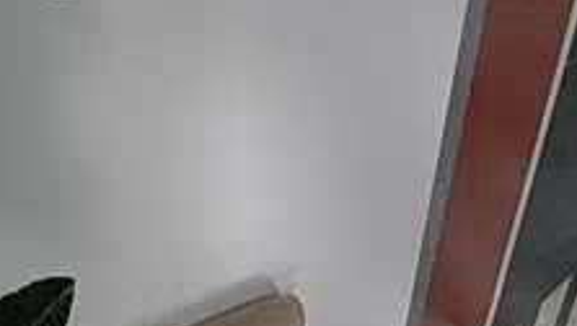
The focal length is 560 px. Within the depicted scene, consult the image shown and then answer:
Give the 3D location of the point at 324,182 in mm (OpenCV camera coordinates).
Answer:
(30, 15, 461)

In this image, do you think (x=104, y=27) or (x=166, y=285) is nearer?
(x=104, y=27)

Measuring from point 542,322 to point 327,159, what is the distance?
186.83 inches

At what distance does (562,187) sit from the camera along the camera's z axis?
11.729 ft

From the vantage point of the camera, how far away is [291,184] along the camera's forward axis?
43.3 centimetres

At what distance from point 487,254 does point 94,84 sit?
122.41 inches

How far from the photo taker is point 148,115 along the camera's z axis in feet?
1.06

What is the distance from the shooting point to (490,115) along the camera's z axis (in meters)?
2.47

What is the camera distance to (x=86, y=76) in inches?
11.37

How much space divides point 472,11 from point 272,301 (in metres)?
1.85

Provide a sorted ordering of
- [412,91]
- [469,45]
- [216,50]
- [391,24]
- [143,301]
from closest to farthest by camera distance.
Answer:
[216,50]
[143,301]
[391,24]
[412,91]
[469,45]

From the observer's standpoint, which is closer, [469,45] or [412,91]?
[412,91]

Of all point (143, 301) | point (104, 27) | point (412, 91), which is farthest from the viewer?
point (412, 91)

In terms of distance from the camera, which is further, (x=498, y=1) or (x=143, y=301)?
(x=498, y=1)

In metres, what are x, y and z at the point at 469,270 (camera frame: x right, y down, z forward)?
(0.974, 0.573, 3.017)

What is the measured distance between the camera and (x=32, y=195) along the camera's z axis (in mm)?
295

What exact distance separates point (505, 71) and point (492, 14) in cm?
34.7

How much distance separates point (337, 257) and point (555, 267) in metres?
4.19

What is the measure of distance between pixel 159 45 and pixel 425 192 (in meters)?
0.36

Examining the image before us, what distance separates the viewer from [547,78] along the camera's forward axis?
9.008ft

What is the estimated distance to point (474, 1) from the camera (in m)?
2.02

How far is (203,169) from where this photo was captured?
1.208ft

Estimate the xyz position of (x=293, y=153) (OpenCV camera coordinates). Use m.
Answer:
(0.004, -0.007, 0.421)
